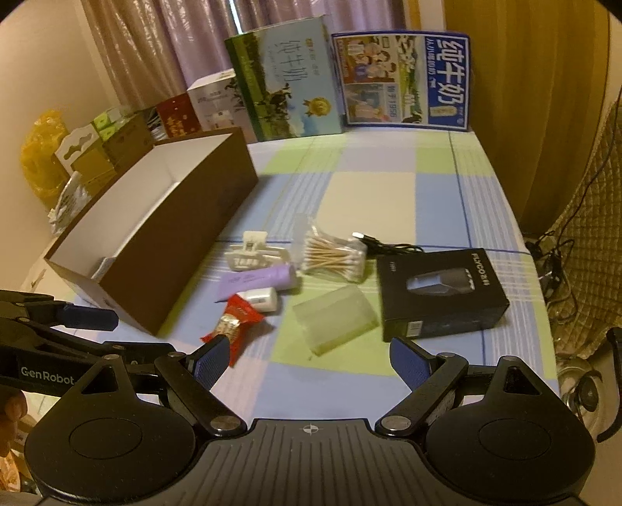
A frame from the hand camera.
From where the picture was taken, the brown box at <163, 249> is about 13.3 inches away.
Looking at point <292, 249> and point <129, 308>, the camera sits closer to point <129, 308>.
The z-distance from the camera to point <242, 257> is 14.5 inches.
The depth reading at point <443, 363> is 3.5 inches.
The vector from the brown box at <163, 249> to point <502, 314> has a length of 15.7 inches.
